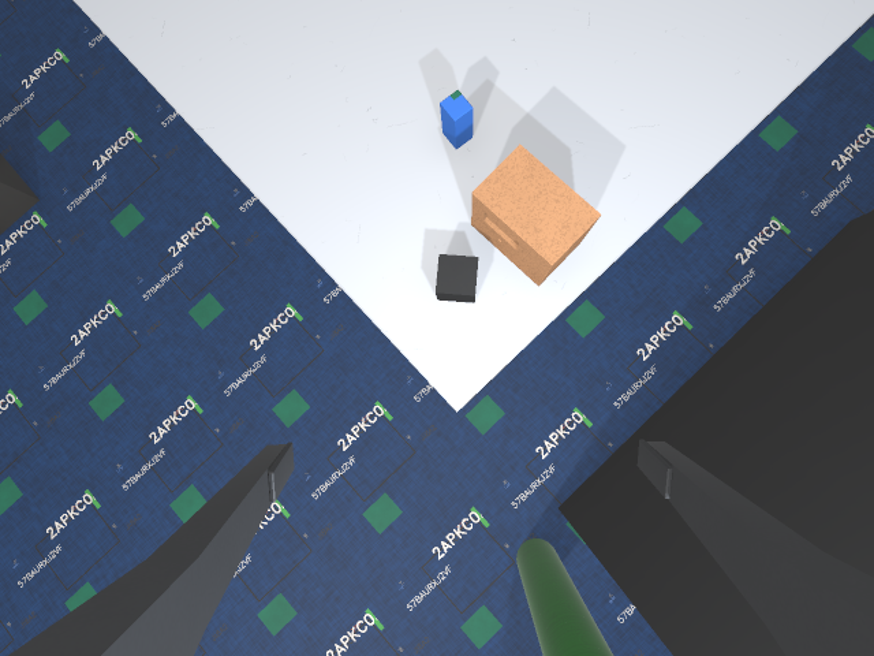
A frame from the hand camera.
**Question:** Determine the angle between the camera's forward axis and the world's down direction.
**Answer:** 8 degrees

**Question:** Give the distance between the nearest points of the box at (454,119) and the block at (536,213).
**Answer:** 6.2 cm

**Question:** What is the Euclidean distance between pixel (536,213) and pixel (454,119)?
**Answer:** 12.1 cm

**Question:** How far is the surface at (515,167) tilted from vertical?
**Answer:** 90 degrees

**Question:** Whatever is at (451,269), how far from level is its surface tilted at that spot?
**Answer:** 0 degrees

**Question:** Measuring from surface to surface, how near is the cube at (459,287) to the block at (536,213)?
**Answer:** 2.6 cm

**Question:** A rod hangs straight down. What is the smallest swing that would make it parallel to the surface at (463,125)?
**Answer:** 0 degrees

